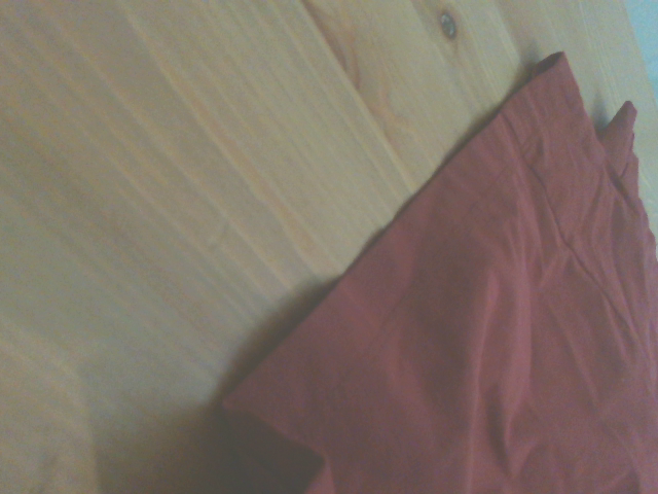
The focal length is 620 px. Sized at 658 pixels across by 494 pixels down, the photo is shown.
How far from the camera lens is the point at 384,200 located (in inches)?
7.40

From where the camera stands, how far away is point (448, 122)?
22.1 cm

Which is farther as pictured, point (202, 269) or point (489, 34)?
point (489, 34)

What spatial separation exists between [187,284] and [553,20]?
25.3cm

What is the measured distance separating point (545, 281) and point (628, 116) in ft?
0.499

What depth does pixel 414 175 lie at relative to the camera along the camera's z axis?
0.202 meters

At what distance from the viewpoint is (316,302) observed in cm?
16.2

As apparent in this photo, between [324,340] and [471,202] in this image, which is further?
[471,202]

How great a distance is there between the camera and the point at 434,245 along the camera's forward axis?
7.65 inches

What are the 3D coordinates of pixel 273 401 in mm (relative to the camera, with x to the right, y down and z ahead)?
(-12, 34, 144)

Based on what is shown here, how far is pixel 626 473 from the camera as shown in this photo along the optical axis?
0.835ft

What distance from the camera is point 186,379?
0.130 m

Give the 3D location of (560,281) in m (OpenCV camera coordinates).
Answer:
(0.094, 0.011, 0.251)

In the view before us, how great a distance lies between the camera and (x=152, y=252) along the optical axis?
0.126 m

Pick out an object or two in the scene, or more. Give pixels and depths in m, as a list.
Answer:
- shorts (494,340): 0.203 m

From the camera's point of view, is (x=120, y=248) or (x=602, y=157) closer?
(x=120, y=248)

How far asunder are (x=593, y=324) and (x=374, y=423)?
0.462 feet
